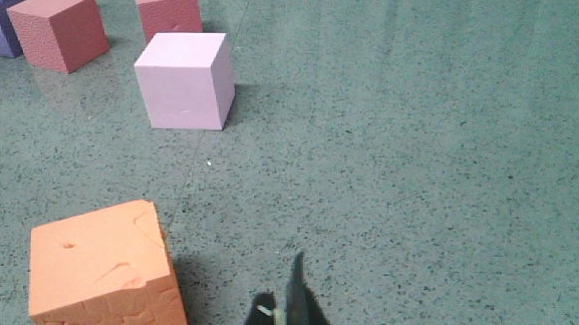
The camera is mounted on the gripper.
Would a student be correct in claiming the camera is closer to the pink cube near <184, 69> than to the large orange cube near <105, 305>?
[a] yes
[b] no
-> b
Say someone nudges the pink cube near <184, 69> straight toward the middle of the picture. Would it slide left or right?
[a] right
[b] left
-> a
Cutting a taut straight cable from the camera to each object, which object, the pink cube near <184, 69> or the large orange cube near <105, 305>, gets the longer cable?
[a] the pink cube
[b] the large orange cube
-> a
